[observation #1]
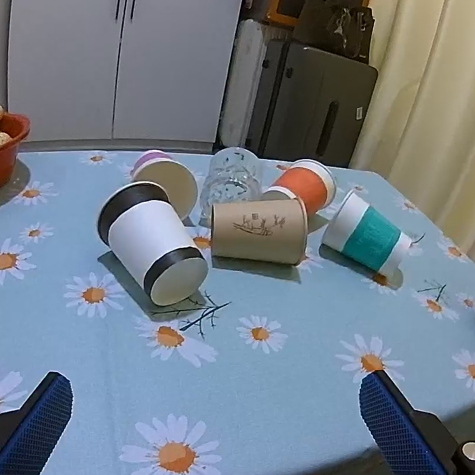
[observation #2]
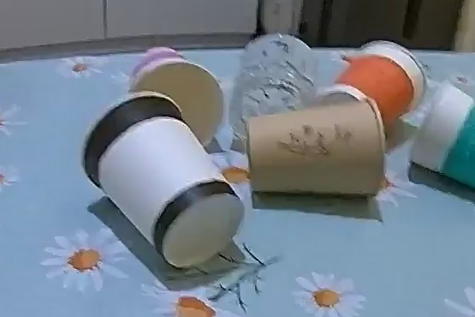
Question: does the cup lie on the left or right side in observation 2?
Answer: left

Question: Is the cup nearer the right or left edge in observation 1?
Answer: left

